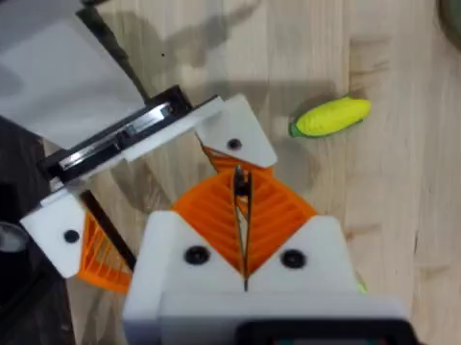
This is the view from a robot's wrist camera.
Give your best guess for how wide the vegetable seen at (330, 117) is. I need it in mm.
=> 35 mm
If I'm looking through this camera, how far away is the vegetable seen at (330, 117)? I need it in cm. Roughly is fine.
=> 38 cm
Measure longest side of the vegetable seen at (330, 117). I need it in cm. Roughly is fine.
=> 9 cm
